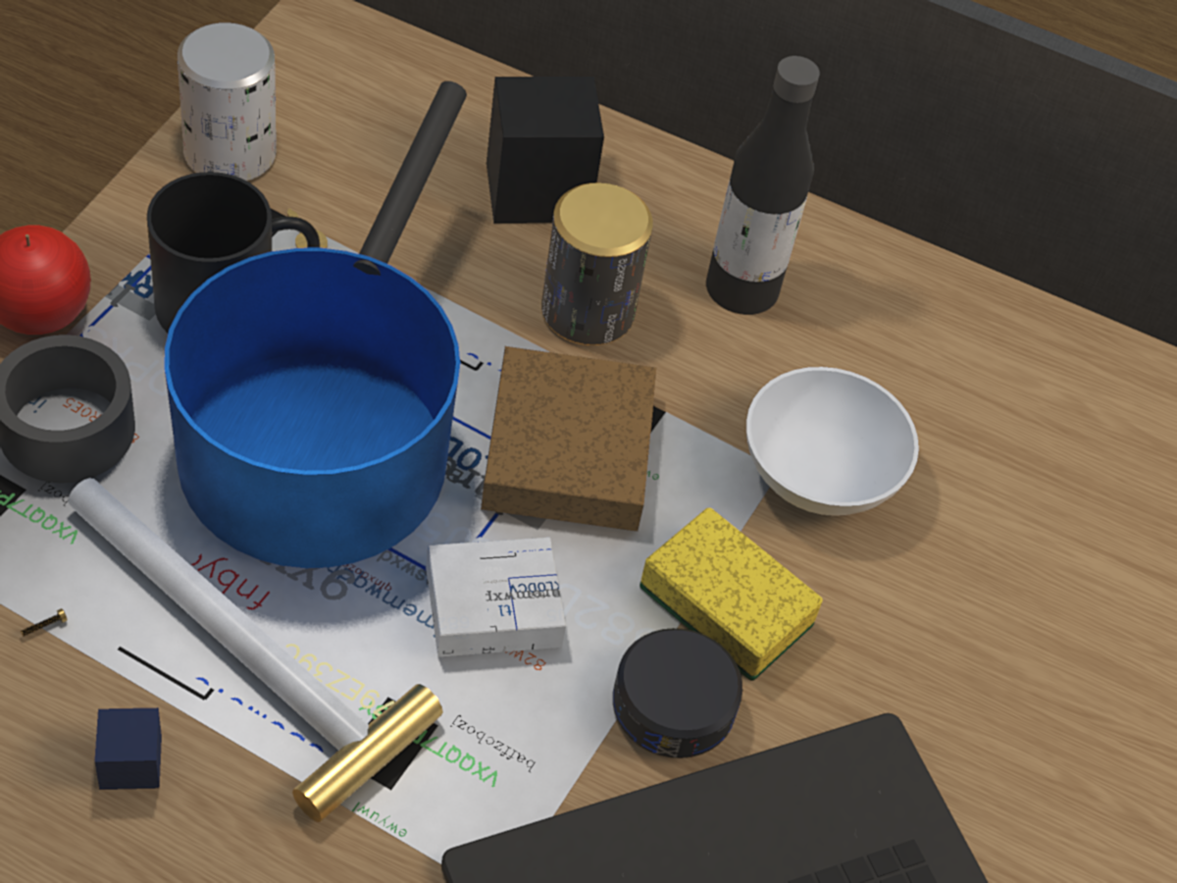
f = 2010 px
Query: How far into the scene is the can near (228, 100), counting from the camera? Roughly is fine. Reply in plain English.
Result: The can near (228, 100) sits 5 ft from the camera.
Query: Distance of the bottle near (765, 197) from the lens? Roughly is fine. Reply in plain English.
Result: The distance between the lens and the bottle near (765, 197) is 5 ft.
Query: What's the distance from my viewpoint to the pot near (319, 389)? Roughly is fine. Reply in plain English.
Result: The pot near (319, 389) has a depth from the camera of 5 ft.
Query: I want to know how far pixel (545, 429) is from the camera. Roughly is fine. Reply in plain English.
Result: From where the picture was taken, pixel (545, 429) is about 5 ft away.
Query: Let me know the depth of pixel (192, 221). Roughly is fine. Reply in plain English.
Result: In this image, the depth of pixel (192, 221) is roughly 5 ft.
